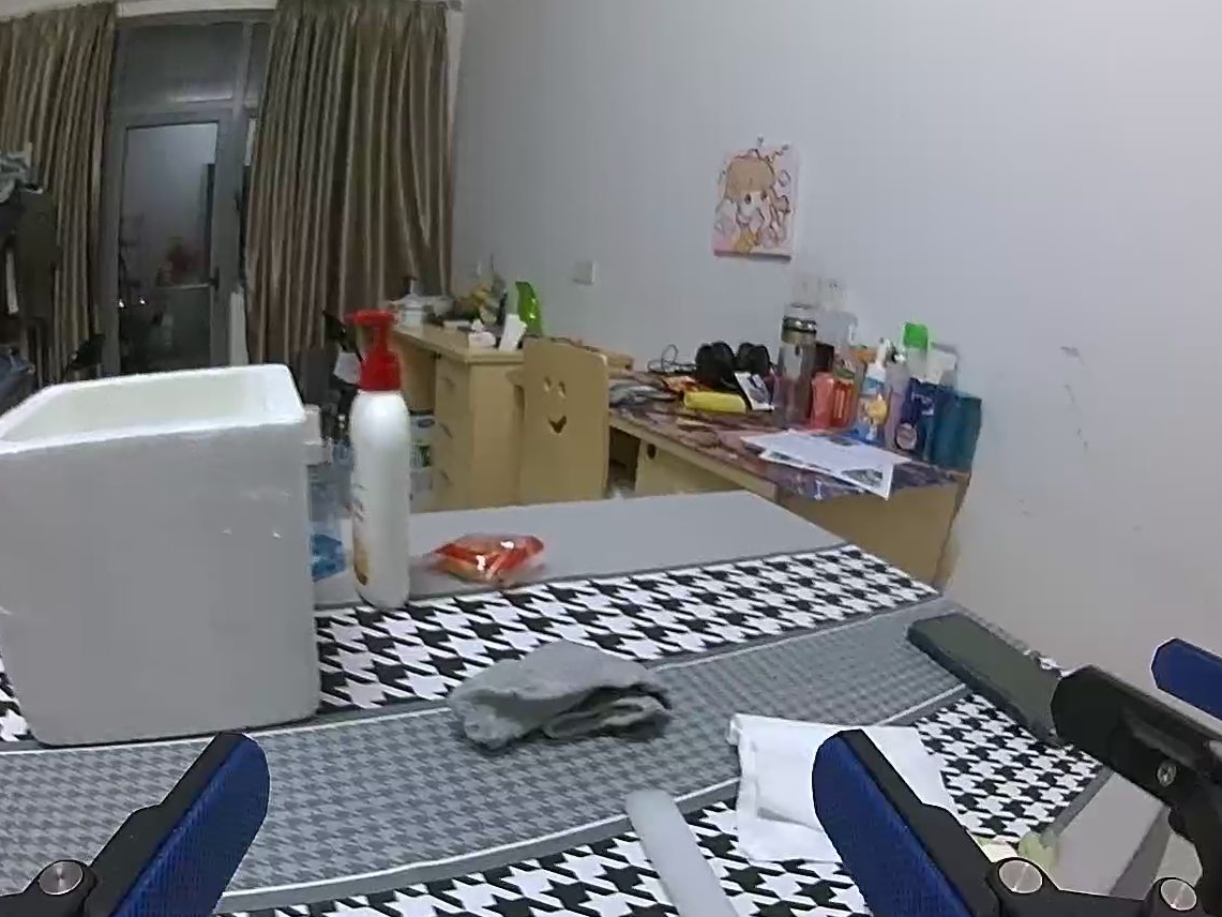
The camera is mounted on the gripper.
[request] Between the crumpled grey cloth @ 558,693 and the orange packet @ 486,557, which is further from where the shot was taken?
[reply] orange packet
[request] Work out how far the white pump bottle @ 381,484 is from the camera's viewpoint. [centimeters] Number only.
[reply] 41.7
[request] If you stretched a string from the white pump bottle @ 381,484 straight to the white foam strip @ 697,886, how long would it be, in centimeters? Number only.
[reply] 30.2
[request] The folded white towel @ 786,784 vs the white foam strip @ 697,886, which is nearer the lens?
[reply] white foam strip
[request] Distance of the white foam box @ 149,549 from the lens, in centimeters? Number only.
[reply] 25.9
